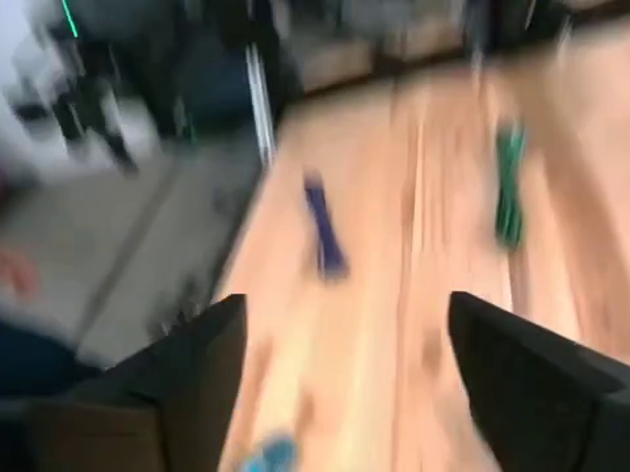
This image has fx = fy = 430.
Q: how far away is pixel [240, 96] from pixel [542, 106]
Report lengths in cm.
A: As the crow flies, pixel [542, 106] to pixel [240, 96] is 52.3 centimeters.
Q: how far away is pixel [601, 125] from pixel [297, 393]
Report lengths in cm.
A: As the crow flies, pixel [297, 393] to pixel [601, 125] is 40.8 centimeters.
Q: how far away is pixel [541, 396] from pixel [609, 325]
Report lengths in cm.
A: As the crow flies, pixel [609, 325] to pixel [541, 396] is 30.5 centimeters.
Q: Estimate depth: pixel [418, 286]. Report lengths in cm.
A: The range from the camera to pixel [418, 286] is 39.9 centimeters.
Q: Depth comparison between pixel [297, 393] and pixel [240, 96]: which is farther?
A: Of pixel [297, 393] and pixel [240, 96], the camera is farther from pixel [240, 96].
